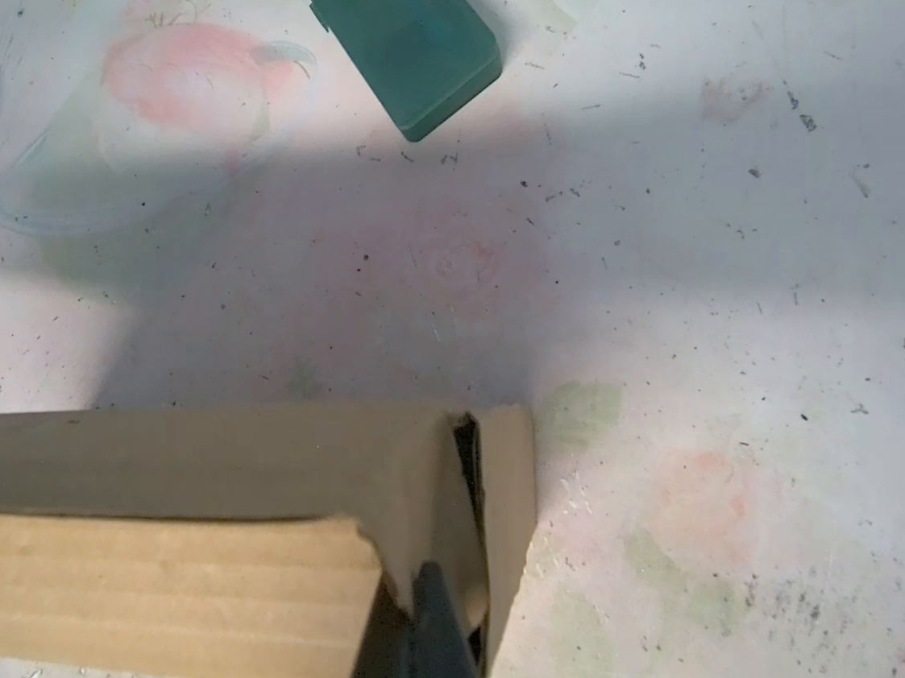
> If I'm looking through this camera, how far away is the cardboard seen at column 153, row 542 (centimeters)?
8.9
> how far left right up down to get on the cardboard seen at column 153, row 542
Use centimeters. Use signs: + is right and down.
[-4.0, -1.2]
